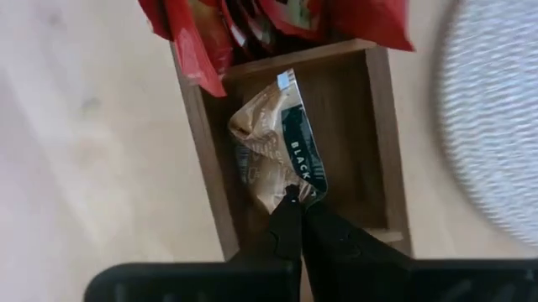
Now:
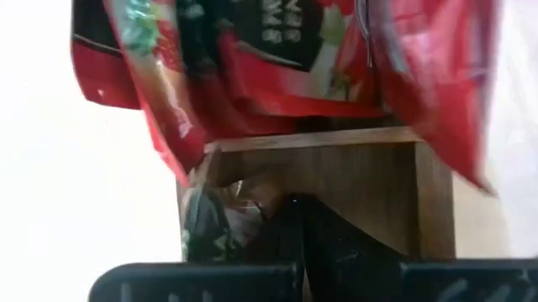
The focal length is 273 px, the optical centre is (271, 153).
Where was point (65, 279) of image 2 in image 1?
[35, 265]
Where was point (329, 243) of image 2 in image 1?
on the gripper
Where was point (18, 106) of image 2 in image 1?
out of view
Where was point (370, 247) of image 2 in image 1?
on the gripper
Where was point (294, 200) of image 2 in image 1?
on the gripper
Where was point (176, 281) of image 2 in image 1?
on the gripper
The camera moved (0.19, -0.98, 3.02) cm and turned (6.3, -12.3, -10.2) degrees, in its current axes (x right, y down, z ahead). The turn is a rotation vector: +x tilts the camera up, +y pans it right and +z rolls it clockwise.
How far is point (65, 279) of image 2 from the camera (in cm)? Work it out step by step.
In image 1: (35, 265)
Lens distortion: small
Corrected for the turn = (35, 265) rotated by (-6.3, 12.3, 10.2) degrees = (100, 247)
Shift in x = 100 − 65 = 35 px
Pixels from centre = 100 − 271 = -171 px
Depth = (focal length × move right − pixels from centre × move ahead) ÷ shift = (273 × 0.19 − (-171) × 3.02) ÷ 35 = (51.87 − (-516.42)) ÷ 35 = 568.29 ÷ 35 = 16.2 cm
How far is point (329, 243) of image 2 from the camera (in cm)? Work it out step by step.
In image 1: it moves with the camera, so can't triangulate
Depth ≈ 6.8 cm
